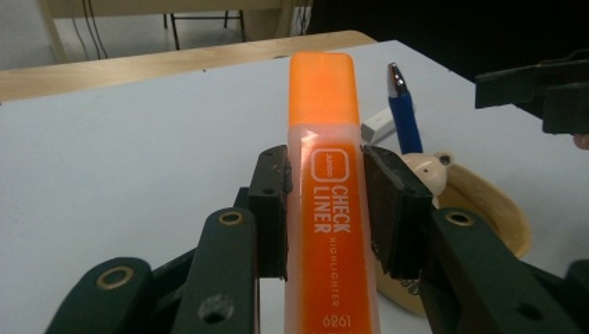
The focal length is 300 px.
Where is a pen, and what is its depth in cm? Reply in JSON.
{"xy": [399, 96], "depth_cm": 15.5}
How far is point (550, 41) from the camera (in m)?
0.80
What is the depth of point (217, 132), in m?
0.30
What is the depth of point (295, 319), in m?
0.08
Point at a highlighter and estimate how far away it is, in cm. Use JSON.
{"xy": [329, 306], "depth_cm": 7.4}
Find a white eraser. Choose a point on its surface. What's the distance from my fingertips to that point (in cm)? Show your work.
Where the fingertips would meet: pixel (321, 172), depth ≈ 11.2 cm
White eraser: pixel (379, 124), depth ≈ 32.4 cm
Ahead = object depth - fingertip depth = 32.4 - 11.2 = 21.2 cm
Right of the fingertips ≈ 8.2 cm
Down from the fingertips ≈ -4.8 cm
Straight-line distance = sqrt(ahead^2 + right^2 + down^2) = sqrt(21.2^2 + 8.2^2 + (-4.8)^2) = 23.2 cm
